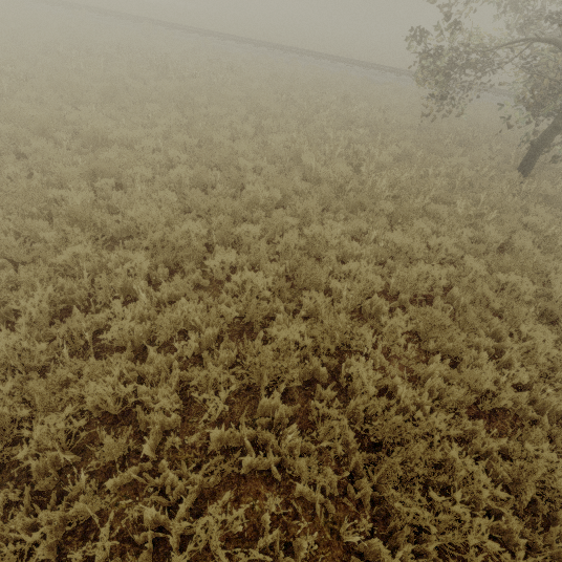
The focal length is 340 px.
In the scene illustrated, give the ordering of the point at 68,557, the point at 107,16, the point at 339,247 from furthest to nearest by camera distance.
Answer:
1. the point at 107,16
2. the point at 339,247
3. the point at 68,557

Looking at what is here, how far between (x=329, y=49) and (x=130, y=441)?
34.6 m

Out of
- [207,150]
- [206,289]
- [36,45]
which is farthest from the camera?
[36,45]

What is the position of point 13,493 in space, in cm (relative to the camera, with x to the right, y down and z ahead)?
(-250, 198, 328)

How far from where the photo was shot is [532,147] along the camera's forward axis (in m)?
10.1

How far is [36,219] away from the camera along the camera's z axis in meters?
5.72

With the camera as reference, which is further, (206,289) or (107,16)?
(107,16)

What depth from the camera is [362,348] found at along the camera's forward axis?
16.8ft

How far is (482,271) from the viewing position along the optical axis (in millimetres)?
6323

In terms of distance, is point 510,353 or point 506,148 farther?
point 506,148

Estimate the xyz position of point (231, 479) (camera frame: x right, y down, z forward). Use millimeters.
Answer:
(-522, 2115, 3675)

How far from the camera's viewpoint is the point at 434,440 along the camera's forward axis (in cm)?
383

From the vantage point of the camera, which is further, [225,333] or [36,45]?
[36,45]

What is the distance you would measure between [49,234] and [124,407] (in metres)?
3.55

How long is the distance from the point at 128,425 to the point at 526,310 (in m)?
6.19

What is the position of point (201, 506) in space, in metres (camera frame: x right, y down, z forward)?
(-0.78, 2.26, 3.47)

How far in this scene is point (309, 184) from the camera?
28.5ft

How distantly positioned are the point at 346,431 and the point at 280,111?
1172 centimetres

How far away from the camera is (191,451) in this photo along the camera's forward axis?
3833 millimetres

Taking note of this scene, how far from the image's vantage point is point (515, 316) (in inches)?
221

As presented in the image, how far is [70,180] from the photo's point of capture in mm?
7162
